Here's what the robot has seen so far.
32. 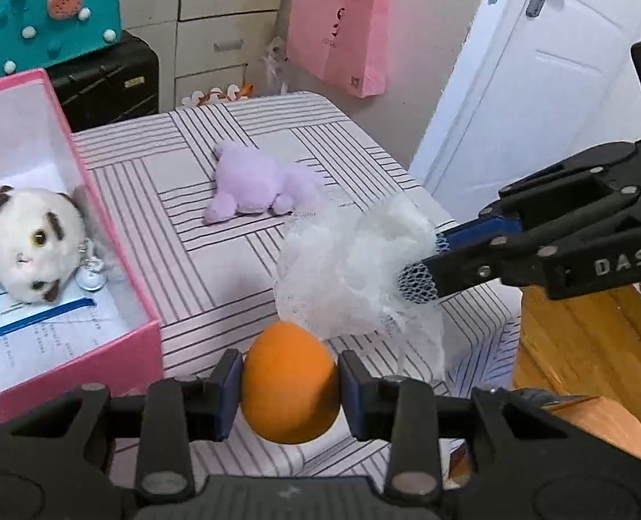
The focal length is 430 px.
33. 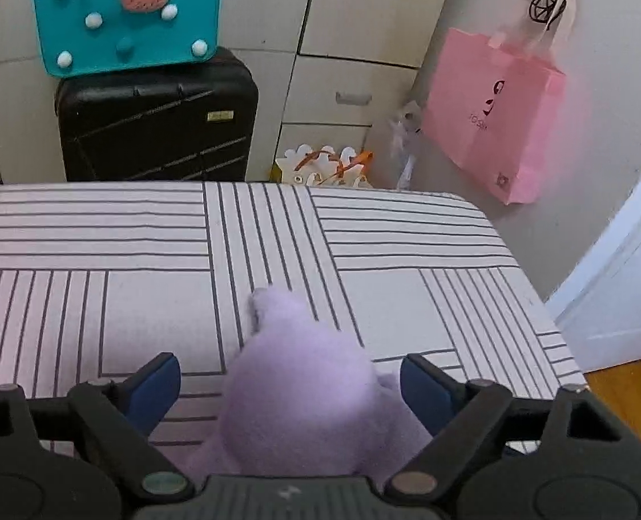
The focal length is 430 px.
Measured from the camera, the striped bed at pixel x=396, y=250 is 27.6cm away.
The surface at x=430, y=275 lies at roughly 26.7cm from the camera.
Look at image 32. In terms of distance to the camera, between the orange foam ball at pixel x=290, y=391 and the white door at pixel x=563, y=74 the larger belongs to the white door.
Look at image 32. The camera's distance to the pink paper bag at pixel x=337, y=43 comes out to 96.2cm.
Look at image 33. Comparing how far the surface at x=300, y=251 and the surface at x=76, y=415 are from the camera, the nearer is the surface at x=76, y=415.
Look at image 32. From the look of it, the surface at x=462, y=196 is 130.3cm from the camera.
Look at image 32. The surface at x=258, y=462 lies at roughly 25.3cm from the camera.
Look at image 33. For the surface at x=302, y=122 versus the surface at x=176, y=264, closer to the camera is the surface at x=176, y=264.
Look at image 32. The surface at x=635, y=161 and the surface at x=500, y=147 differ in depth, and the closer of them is the surface at x=635, y=161.
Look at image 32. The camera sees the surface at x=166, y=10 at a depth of 94.9cm.
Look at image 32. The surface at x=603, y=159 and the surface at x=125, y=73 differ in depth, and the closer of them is the surface at x=603, y=159.
